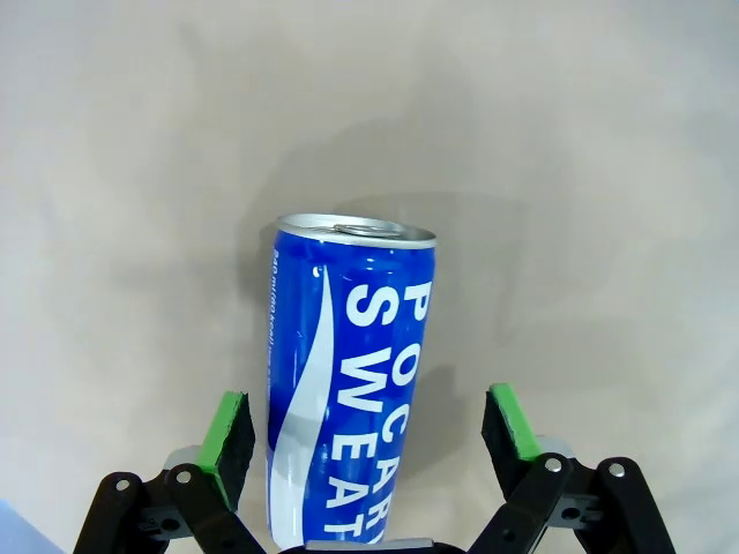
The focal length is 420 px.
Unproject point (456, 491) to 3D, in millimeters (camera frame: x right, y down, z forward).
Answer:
(44, 103, 189)

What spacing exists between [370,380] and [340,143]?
8.4cm

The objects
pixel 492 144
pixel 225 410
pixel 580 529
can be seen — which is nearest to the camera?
pixel 580 529

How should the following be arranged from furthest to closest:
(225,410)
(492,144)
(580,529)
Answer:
(492,144), (225,410), (580,529)

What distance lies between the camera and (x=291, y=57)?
0.14 metres

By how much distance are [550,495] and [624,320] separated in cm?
11.8

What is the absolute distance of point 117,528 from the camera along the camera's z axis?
0.07 metres

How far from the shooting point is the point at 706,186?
0.15 m

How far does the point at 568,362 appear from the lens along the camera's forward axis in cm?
17.1

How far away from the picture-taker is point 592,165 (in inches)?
5.83

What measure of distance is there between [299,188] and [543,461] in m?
0.12

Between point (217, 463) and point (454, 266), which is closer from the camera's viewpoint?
point (217, 463)

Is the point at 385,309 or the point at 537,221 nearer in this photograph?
the point at 385,309

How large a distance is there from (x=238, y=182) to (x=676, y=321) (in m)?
0.21

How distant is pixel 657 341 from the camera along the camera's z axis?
16.9 cm

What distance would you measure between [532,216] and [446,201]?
36mm

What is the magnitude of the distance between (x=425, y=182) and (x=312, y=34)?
71 mm

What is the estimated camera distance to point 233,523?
7.5 centimetres

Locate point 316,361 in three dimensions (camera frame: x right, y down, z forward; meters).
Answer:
(-0.014, 0.021, 0.116)

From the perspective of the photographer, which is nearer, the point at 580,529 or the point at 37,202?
the point at 580,529

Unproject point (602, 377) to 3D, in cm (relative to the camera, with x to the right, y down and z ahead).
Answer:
(11.0, 4.4, 17.3)

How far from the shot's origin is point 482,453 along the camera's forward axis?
7.20 inches

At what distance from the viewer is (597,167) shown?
0.15 m
